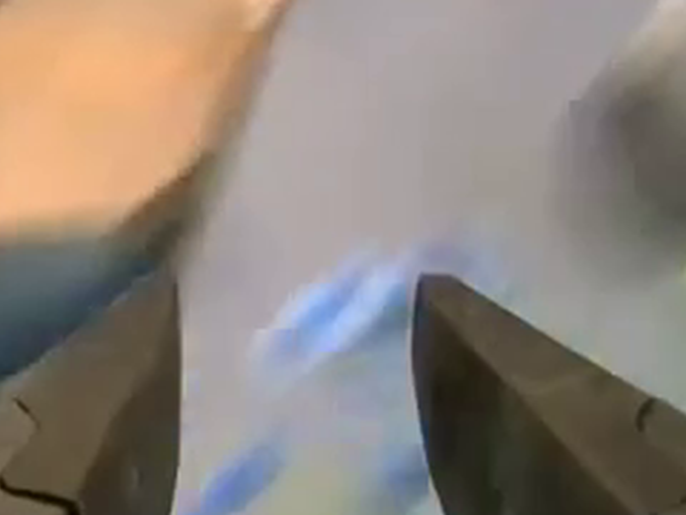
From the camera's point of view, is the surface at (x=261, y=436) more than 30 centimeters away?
Yes
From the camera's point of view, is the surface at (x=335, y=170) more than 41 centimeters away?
Yes
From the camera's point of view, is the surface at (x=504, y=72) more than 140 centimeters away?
No
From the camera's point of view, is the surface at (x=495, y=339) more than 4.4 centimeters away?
Yes
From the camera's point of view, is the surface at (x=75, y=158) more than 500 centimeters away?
No
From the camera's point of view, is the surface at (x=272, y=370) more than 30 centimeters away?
Yes
